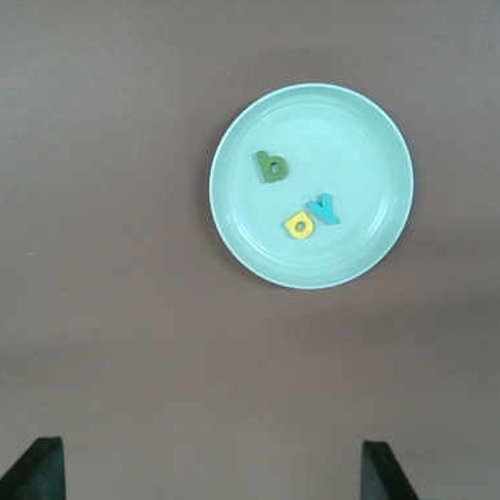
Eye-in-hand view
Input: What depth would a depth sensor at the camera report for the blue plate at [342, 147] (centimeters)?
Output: 50.0cm
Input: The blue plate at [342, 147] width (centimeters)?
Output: 19.8cm
